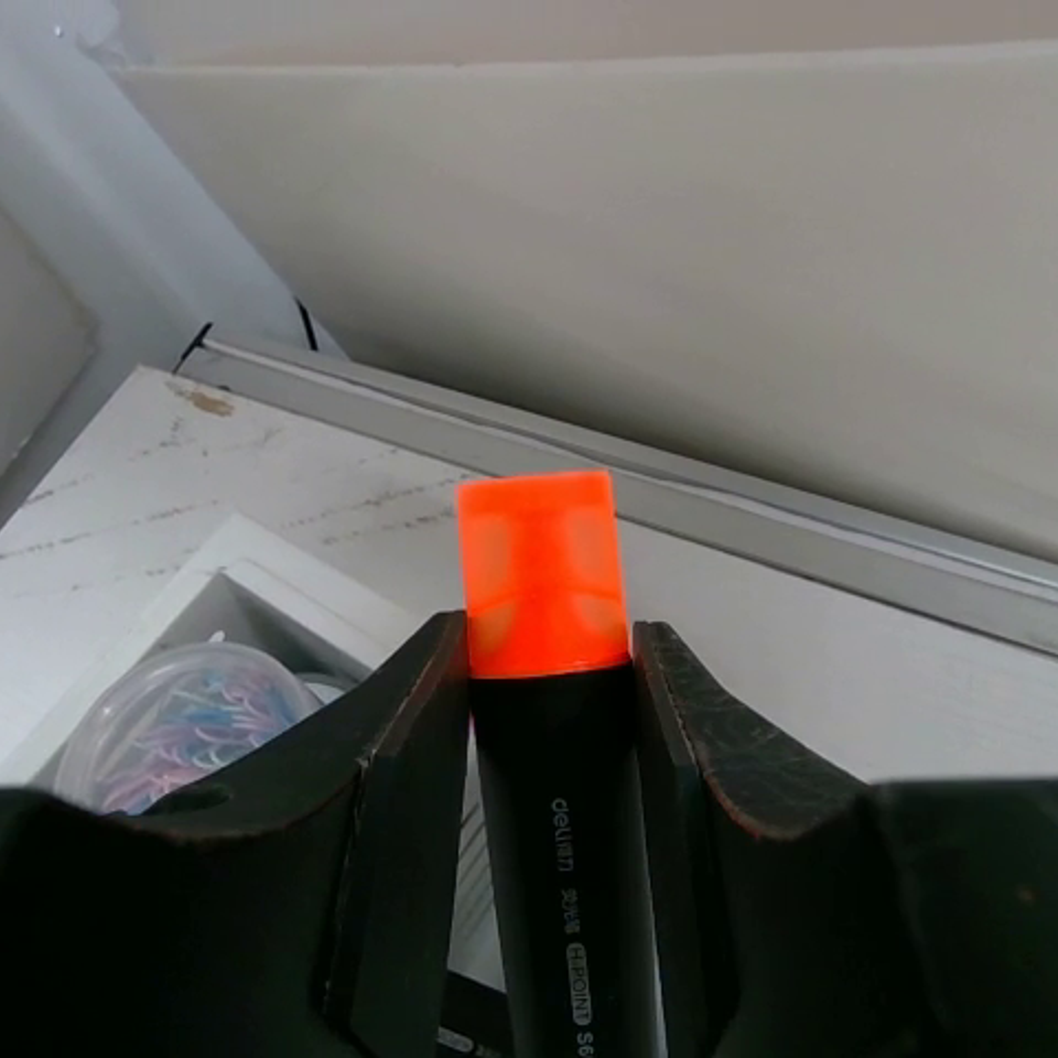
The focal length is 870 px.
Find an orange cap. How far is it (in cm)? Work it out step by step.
Pixel: (534, 574)
Edges: (532, 477), (551, 672)
Apparent size = √((551 − 532)² + (672 − 477)²) = 196 px
Real size ≈ 3.0 cm
Distance from the camera = focal length × real size / apparent size = 870 × 3.0 / 196 = 13.3 cm
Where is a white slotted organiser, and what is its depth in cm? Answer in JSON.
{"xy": [210, 578], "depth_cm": 23.4}
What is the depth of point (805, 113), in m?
0.22
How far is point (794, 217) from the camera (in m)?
0.26
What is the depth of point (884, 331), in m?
0.28
